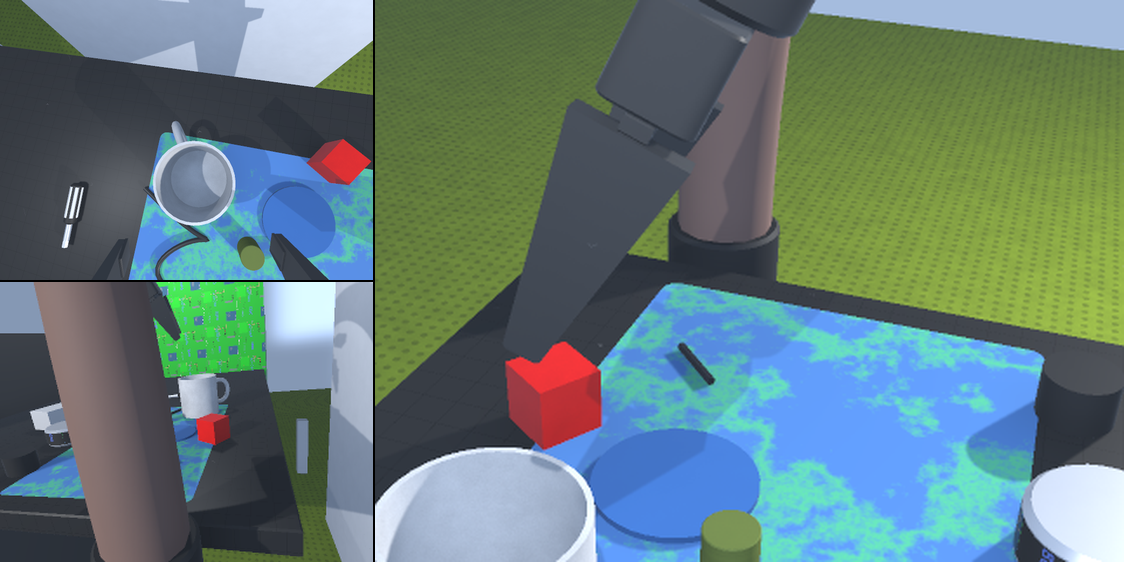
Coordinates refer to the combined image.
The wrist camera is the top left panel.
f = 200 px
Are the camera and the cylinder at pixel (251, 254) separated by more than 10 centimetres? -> Yep.
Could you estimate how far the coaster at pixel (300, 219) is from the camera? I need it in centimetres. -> 27.2 centimetres.
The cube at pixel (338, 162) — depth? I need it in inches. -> 9.6 inches.
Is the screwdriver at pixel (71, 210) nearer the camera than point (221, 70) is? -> Yep.
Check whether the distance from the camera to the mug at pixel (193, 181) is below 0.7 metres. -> Yep.
